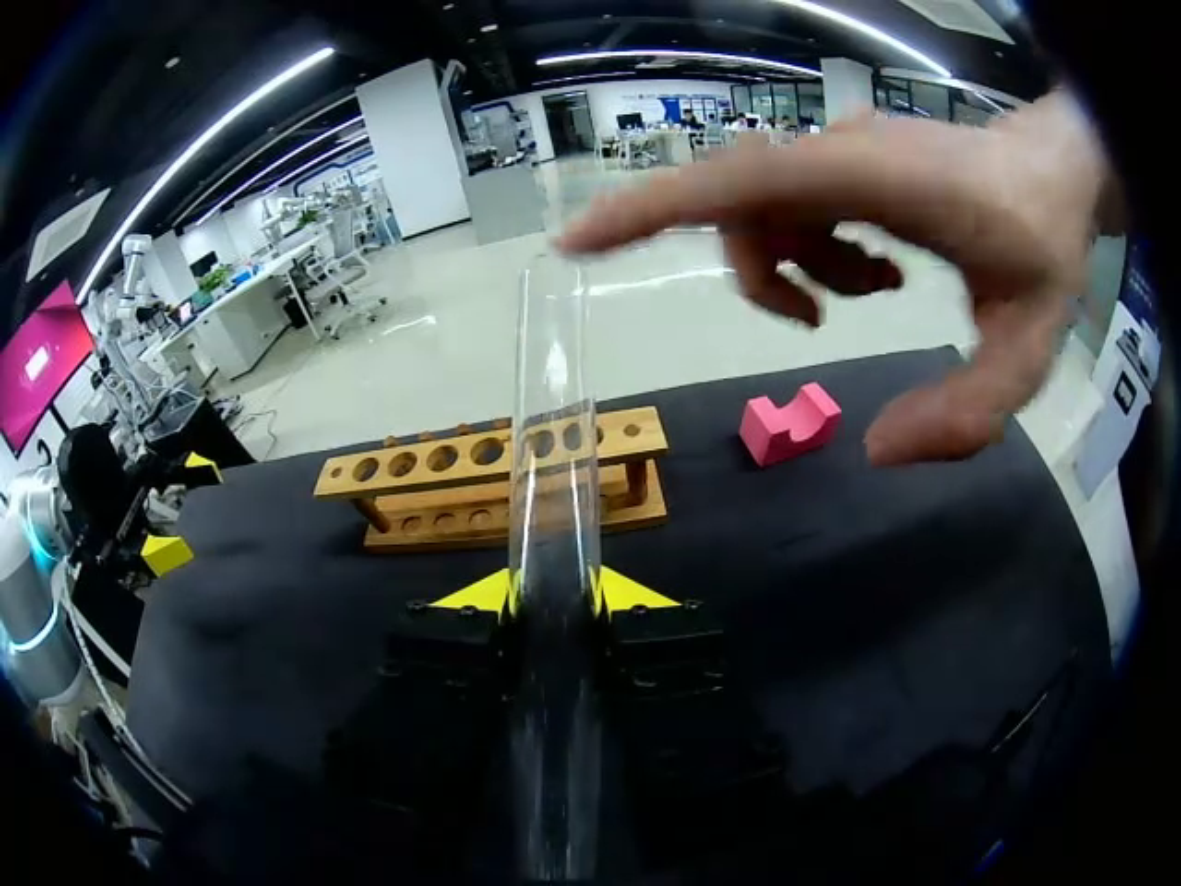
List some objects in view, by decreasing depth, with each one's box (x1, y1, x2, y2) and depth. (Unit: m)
office chair: [596, 135, 624, 168]; 4.954 m
office chair: [624, 133, 659, 170]; 4.840 m
white desk: [620, 129, 694, 166]; 4.827 m
office chair: [356, 201, 386, 257]; 4.020 m
office chair: [304, 209, 388, 340]; 2.510 m
pink foam block: [740, 382, 841, 467]; 0.263 m
wooden test tube rack: [314, 408, 668, 552]; 0.225 m

